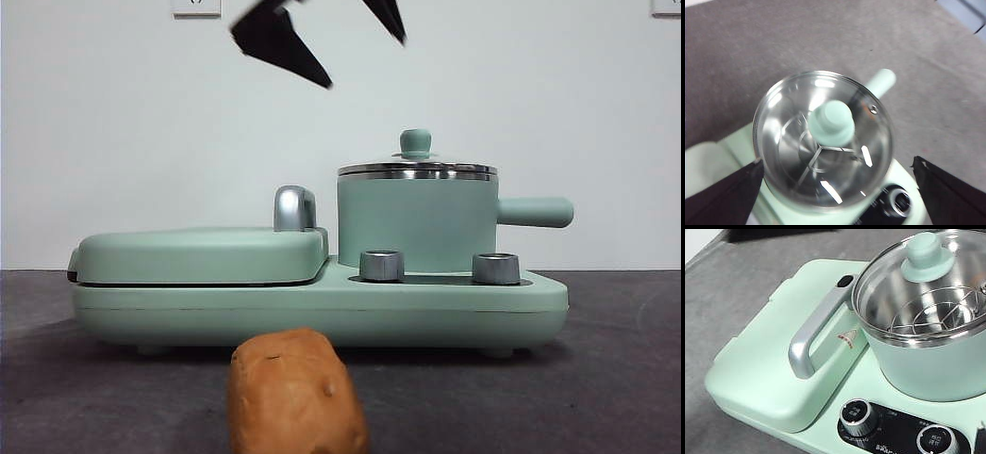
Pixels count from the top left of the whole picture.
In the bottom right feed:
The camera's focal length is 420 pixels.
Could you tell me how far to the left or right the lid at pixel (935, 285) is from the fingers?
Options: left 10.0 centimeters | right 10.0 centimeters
right 10.0 centimeters

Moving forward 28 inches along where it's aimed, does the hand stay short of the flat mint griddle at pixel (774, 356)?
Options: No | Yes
No

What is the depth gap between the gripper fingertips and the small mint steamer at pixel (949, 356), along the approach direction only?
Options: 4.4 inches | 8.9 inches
8.9 inches

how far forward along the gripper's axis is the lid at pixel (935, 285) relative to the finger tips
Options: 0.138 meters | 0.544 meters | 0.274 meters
0.274 meters

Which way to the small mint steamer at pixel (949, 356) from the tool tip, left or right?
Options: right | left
right

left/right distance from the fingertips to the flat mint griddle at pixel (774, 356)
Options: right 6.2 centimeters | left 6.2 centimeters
left 6.2 centimeters

